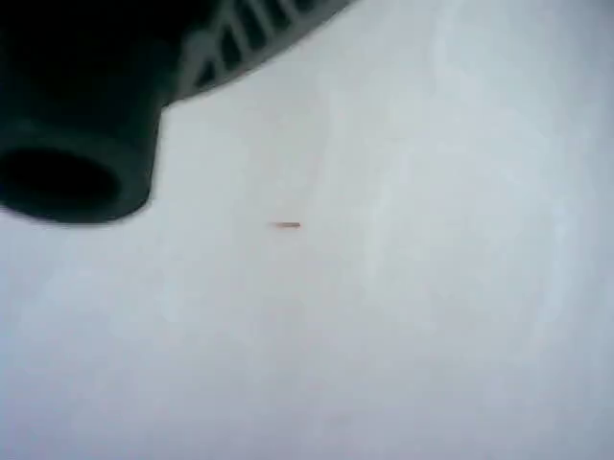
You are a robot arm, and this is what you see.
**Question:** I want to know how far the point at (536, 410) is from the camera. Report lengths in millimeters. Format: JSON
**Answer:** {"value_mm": 262}

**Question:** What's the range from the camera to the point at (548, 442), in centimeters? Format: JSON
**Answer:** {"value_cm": 26.7}

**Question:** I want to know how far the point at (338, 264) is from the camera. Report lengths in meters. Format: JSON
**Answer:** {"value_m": 0.247}

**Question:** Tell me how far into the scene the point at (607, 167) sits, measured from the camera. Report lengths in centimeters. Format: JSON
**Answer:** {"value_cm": 22.1}

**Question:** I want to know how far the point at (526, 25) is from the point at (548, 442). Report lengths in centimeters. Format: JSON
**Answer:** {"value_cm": 24.0}

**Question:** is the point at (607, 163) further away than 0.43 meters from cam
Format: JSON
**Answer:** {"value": false}

